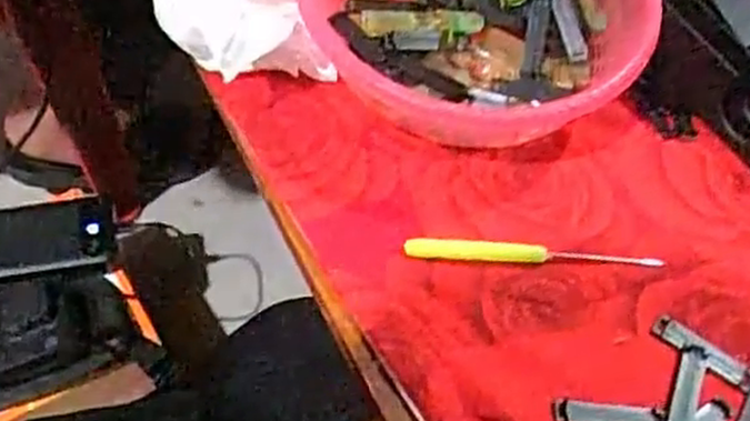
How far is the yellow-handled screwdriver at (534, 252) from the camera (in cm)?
37.7
